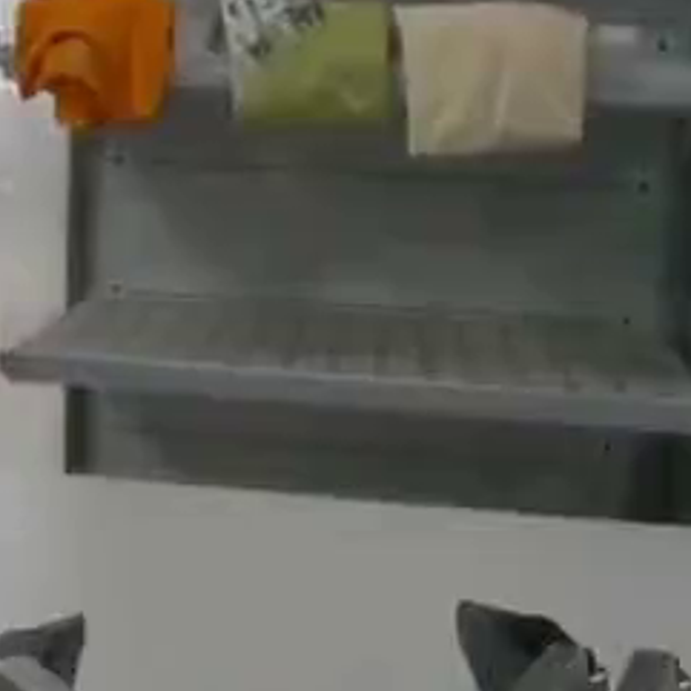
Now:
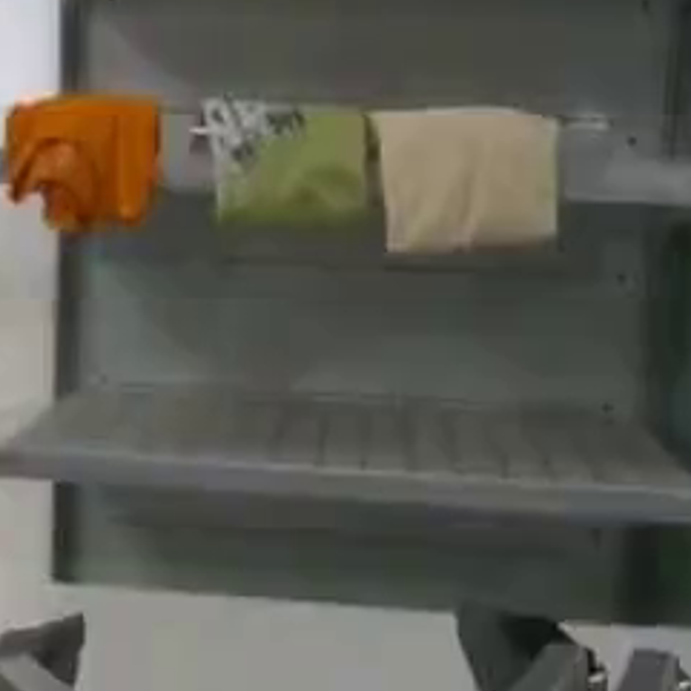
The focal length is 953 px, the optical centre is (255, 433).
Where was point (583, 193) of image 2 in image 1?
[611, 95]
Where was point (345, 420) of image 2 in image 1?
[360, 329]
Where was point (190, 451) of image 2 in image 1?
[204, 358]
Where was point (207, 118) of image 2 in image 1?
[224, 12]
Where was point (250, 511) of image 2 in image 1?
[263, 421]
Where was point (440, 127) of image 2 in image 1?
[466, 22]
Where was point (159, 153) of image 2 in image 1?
[174, 49]
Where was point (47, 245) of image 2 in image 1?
[58, 147]
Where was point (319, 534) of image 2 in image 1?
[332, 444]
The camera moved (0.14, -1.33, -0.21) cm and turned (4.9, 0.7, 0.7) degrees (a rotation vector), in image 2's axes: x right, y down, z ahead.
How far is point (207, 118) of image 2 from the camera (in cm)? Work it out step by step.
In image 1: (224, 12)
Lens distortion: small
With the camera's turn undone = (224, 12) rotated by (-4.9, -0.7, -0.7) degrees = (209, 106)
Shift in y = 106 - 118 = -12 px
Pixels from centre = 106 - 433 = -327 px
Depth = (focal length * move down - pixels from centre * move ahead) / shift = (953 * (-1.33) - (-327) * (-0.21)) / (-12) = (-1267.49 - 68.67) / (-12) = -1336.16 / (-12) = 111.3 cm
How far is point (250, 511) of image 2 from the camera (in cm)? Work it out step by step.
In image 1: (263, 421)
Lens distortion: small
With the camera's turn undone = (263, 421) rotated by (-4.9, -0.7, -0.7) degrees = (252, 503)
Shift in y = 503 - 511 = -8 px, too small to triangulate
Depth by eye: about 155.3 cm
